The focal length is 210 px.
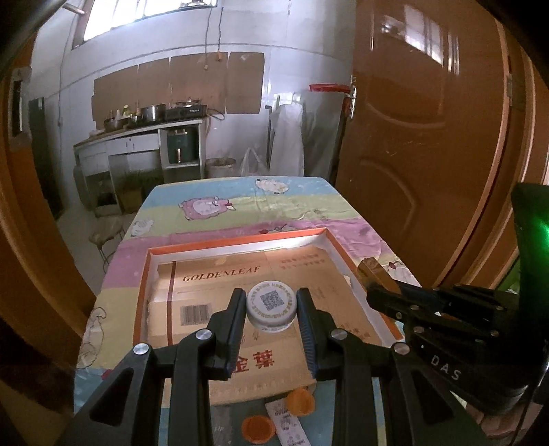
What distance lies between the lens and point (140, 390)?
0.04 meters

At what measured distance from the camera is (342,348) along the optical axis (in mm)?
70

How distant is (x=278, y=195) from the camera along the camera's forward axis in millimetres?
523

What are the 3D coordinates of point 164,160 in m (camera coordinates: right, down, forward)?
(-0.868, -0.641, 1.455)

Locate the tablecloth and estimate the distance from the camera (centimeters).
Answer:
(237, 202), 47.9 centimeters

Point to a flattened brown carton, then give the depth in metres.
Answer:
(213, 295), 0.263 metres

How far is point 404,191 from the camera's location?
2.042 feet

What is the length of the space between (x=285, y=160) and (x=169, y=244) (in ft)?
4.03

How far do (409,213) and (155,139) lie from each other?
5.446ft

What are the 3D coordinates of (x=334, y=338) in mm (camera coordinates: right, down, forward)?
(25, 39, 75)

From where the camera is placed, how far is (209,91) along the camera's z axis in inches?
60.94

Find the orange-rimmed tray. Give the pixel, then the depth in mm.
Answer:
(143, 285), 240 mm

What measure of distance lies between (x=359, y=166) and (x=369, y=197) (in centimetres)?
17.3

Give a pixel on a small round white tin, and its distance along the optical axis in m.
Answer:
(272, 304), 0.114 m

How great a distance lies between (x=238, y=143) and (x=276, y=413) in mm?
2086

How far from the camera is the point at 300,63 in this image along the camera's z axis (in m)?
1.52

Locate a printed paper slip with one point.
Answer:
(290, 425)

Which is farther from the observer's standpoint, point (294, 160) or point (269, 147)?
point (269, 147)

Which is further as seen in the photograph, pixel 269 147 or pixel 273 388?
pixel 269 147

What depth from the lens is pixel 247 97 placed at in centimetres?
166.8

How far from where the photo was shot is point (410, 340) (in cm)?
8.7

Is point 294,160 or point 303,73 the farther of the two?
point 303,73
